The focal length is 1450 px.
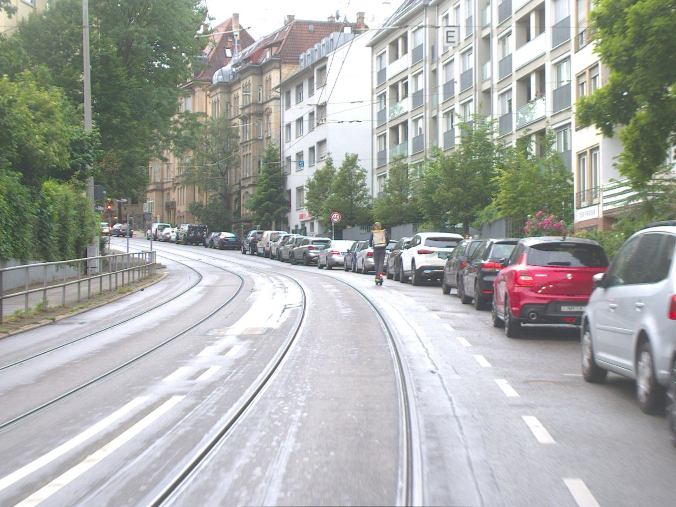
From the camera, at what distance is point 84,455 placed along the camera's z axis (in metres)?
10.1

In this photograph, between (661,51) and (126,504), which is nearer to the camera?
(126,504)

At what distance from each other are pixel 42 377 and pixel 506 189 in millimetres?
50315

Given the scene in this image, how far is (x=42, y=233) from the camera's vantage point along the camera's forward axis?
38.5 meters

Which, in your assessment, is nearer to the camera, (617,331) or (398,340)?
(617,331)

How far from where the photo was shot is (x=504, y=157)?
64423 millimetres

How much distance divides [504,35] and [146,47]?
778 inches

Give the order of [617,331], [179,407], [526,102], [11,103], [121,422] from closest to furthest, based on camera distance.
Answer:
1. [121,422]
2. [179,407]
3. [617,331]
4. [11,103]
5. [526,102]

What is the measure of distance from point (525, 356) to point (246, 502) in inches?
417

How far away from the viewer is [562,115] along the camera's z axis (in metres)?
63.1

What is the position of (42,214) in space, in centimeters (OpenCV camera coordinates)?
(-765, -99, 3744)

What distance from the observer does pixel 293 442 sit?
1045 centimetres

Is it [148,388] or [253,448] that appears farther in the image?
[148,388]

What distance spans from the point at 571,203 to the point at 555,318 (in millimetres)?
37538

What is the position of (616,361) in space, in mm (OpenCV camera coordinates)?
(2715, 1047, 14112)

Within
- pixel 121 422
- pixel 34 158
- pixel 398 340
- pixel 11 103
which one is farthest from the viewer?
pixel 34 158

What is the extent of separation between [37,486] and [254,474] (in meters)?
1.34

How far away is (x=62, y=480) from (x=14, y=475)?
16.7 inches

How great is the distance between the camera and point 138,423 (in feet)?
38.1

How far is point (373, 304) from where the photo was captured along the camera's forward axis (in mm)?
30317

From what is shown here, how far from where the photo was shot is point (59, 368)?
16779 millimetres

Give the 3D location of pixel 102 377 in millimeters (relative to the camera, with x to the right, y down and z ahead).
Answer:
(-2543, 1337, 15665)

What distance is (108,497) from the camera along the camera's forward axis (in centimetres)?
845
